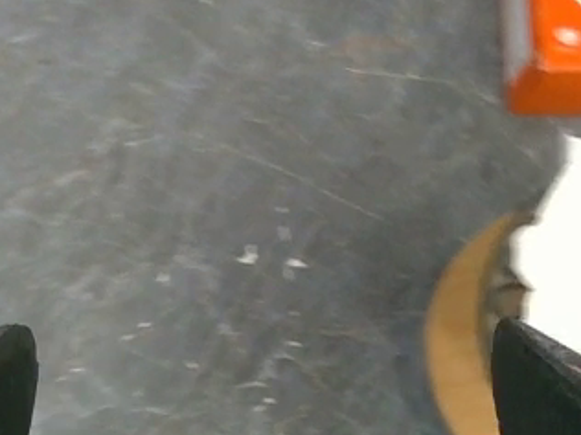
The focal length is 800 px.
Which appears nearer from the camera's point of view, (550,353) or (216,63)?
(550,353)

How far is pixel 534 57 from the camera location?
400 mm

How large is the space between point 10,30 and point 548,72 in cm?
29.8

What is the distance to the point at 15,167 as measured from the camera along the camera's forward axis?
433 mm

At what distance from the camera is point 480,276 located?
0.307 meters

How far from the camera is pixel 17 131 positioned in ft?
1.441

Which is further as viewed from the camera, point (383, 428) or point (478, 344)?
point (383, 428)

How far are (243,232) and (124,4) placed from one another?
15.5cm

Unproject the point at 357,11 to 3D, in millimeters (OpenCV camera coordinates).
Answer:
(38, -118, 463)

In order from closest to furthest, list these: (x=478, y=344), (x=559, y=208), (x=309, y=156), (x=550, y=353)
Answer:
(x=550, y=353)
(x=559, y=208)
(x=478, y=344)
(x=309, y=156)

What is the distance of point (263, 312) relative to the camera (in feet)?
1.347

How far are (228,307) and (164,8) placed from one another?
0.181 m

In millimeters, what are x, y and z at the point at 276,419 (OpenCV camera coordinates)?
(-7, 101, 394)

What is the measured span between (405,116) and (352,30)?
61mm

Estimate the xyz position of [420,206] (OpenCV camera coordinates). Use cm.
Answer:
(6.9, -0.6, 42.9)

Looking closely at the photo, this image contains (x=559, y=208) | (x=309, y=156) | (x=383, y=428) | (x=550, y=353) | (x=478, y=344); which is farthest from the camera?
(x=309, y=156)

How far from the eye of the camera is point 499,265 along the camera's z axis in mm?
250

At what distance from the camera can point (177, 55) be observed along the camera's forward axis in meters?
0.454

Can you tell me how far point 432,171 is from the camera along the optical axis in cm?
43.5

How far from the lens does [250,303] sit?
41.2 centimetres

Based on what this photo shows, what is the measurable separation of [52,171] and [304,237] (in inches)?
5.60

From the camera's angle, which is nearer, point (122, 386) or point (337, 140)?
point (122, 386)

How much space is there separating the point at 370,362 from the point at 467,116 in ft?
0.485
